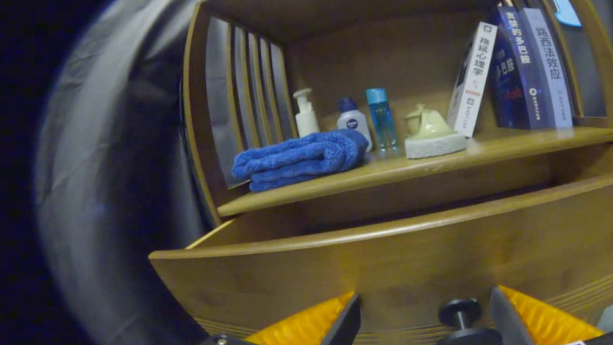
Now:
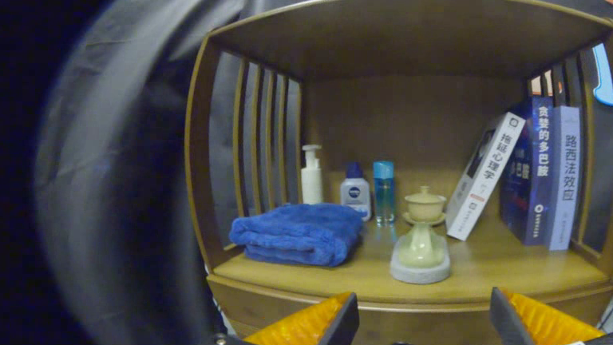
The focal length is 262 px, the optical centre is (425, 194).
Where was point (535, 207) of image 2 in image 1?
[529, 91]
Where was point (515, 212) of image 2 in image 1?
[511, 108]
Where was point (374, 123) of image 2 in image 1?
[358, 65]
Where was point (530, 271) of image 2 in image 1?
[543, 139]
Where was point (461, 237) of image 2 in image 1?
[467, 134]
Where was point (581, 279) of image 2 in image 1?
[595, 134]
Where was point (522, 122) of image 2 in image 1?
[495, 28]
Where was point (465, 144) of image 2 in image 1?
[449, 65]
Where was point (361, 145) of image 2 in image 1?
[349, 88]
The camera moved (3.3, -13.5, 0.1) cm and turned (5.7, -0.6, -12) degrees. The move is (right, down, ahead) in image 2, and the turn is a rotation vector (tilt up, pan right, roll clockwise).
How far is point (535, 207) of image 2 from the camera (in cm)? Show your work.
In image 1: (529, 91)
Lens distortion: too large to triangulate
Depth by eye ≈ 38.1 cm
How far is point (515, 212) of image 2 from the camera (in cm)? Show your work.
In image 1: (511, 108)
Lens distortion: too large to triangulate
Depth by eye ≈ 45.6 cm
